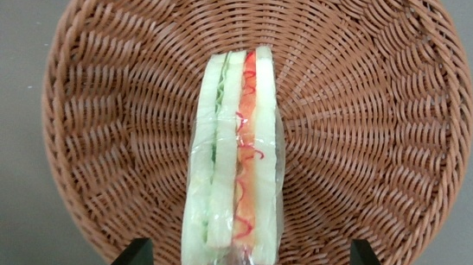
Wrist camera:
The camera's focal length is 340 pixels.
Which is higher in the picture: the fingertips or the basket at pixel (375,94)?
The basket at pixel (375,94).
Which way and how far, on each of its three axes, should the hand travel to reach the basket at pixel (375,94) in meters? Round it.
Right 0.09 m, up 0.07 m and forward 0.11 m.
